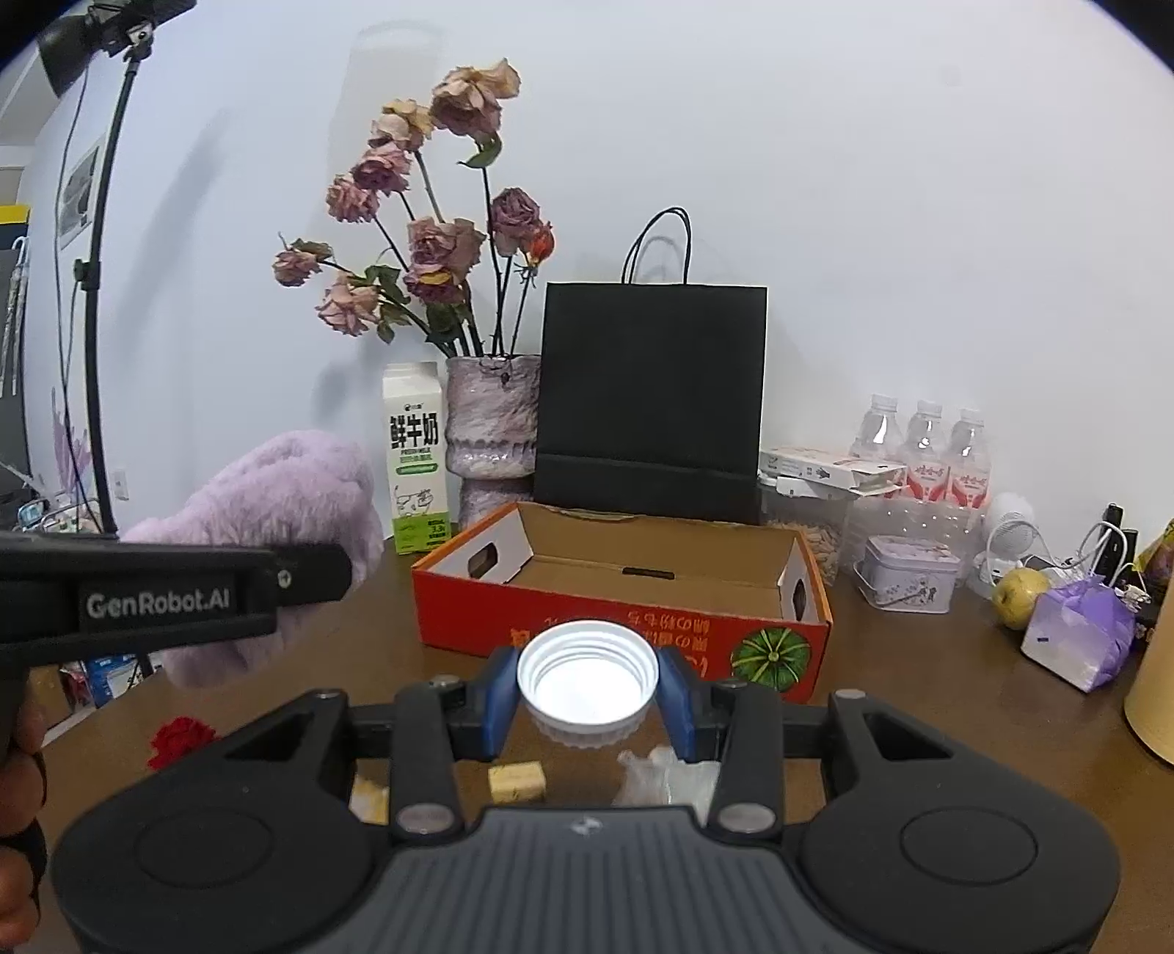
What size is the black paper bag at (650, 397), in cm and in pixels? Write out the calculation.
Actual size ≈ 25.5 cm
Opposite edges: (645, 513), (655, 285)
Size in pixels = √((655 - 645)² + (513 - 285)²) = 228 px
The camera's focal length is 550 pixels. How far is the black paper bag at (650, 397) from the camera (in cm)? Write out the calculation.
Depth = focal length × actual size / size in pixels = 550 × 25.5 / 228 = 61.5 cm
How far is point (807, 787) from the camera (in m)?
0.29
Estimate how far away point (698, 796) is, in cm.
22.9
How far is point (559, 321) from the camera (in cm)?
58.9
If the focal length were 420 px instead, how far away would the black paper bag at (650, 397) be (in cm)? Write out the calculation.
Depth = focal length × actual size / size in pixels = 420 × 25.5 / 228 = 47.0 cm
